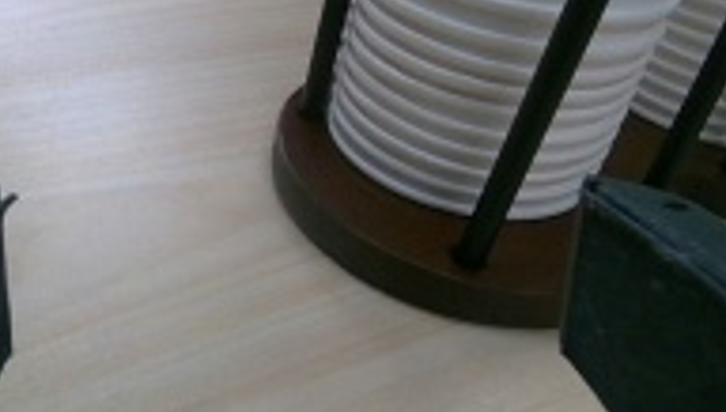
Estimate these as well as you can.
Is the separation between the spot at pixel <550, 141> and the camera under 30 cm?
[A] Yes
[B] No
A
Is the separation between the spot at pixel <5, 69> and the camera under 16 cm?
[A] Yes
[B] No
B
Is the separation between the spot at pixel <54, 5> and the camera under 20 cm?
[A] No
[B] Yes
A
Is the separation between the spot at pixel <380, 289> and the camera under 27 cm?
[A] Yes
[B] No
A
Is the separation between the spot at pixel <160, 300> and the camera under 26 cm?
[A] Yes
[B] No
A
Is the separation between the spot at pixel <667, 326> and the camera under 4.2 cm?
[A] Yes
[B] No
B
